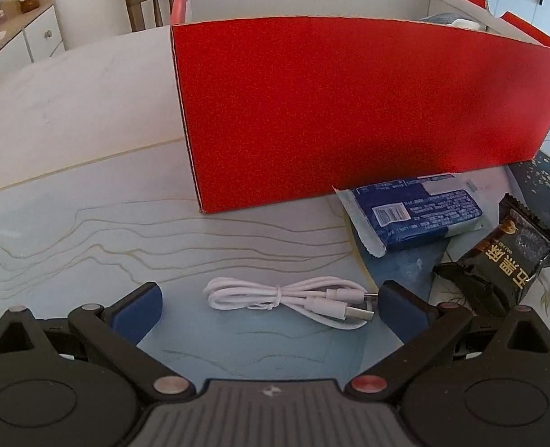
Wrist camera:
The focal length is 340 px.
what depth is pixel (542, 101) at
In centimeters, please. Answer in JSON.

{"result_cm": 17.3}

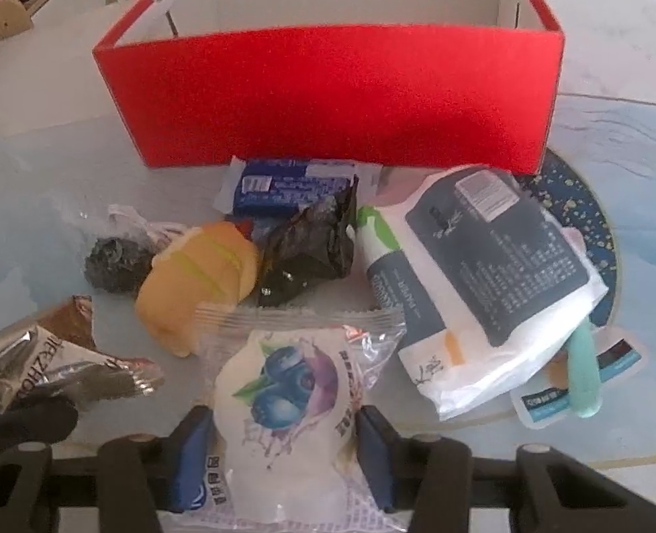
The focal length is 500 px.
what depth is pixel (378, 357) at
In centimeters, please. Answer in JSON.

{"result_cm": 15.7}

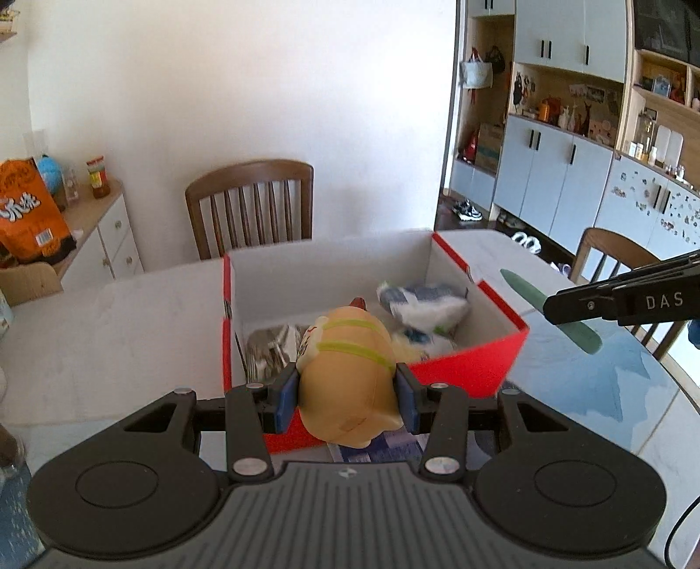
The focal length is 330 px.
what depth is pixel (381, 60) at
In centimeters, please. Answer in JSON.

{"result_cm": 97.2}

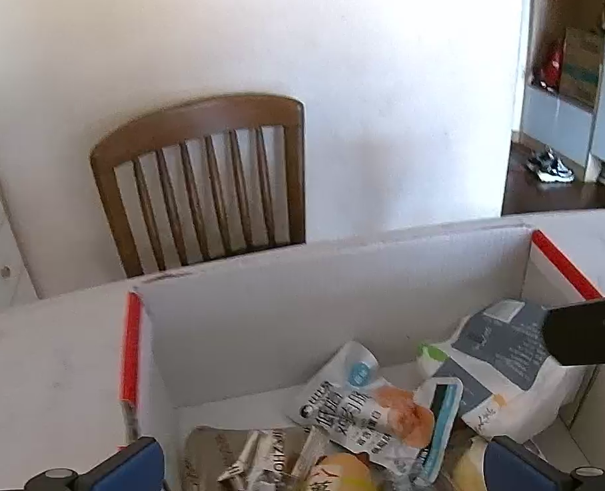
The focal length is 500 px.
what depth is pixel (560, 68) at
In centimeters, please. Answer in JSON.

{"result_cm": 242.4}

